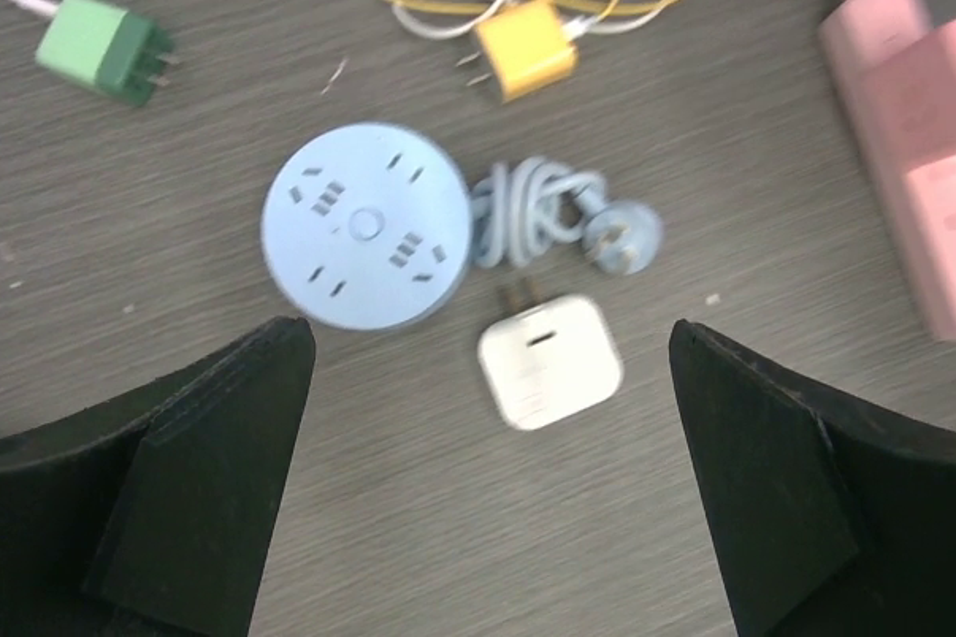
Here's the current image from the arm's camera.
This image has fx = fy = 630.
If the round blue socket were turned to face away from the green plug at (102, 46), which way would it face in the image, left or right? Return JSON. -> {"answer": "right"}
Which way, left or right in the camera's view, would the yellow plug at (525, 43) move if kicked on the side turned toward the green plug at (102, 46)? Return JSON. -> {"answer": "right"}
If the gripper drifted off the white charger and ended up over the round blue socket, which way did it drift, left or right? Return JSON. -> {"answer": "left"}
